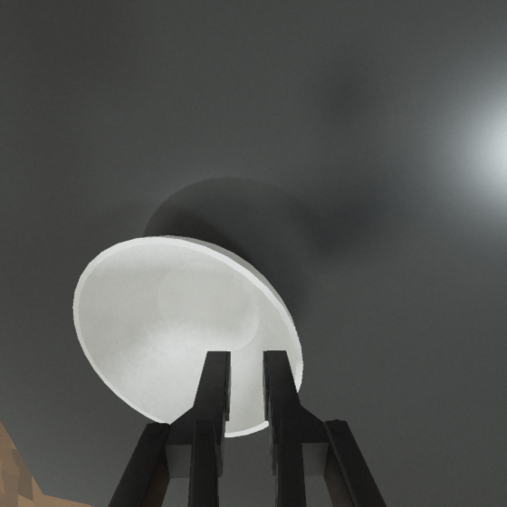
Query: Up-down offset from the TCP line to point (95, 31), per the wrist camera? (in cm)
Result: up 13.0
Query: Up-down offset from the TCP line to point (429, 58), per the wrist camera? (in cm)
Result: up 11.6
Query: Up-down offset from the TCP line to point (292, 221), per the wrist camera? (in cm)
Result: up 4.8
